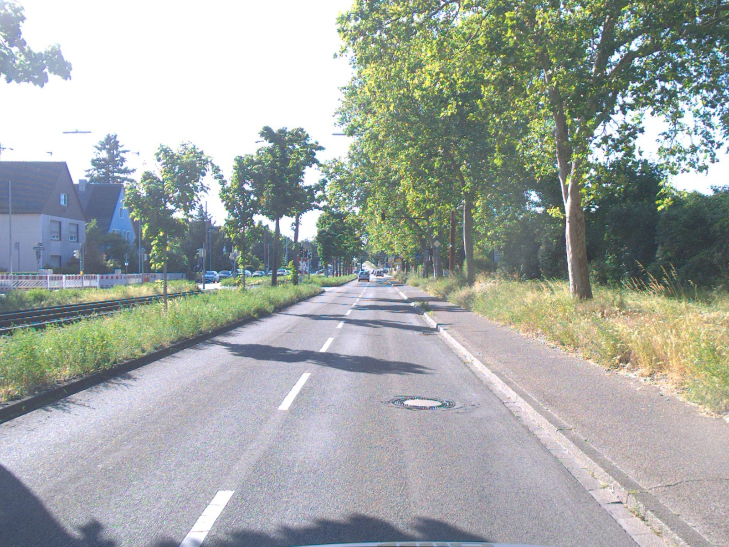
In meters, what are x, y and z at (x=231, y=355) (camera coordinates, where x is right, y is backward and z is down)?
(-2.36, -13.18, 1.39)

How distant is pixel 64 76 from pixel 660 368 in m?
9.11

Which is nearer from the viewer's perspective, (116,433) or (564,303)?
(116,433)

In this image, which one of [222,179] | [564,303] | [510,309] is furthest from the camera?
[222,179]

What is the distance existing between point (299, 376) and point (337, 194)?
161 ft

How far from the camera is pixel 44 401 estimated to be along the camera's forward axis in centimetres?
843

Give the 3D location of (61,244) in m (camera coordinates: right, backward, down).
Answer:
(-29.09, -72.05, -2.71)

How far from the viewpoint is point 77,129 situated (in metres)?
43.1

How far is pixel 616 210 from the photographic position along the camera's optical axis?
28125mm

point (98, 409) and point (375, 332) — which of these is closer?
point (98, 409)

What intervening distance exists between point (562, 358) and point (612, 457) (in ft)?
21.1

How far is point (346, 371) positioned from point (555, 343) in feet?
14.5

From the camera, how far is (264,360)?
41.6 feet

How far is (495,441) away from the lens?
682cm

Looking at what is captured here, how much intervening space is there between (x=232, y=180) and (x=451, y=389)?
21134mm

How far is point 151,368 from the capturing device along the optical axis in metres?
11.3

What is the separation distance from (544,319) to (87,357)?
9461 mm

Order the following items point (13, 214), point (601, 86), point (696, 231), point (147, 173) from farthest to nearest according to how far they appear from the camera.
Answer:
point (13, 214), point (696, 231), point (147, 173), point (601, 86)

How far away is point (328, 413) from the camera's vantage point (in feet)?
26.3

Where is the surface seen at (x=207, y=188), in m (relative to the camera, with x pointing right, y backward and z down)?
(-3.90, -18.48, -2.01)

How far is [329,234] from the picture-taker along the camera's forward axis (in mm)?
78210

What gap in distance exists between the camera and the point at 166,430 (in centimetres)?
708

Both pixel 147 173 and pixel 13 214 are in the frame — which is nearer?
pixel 147 173
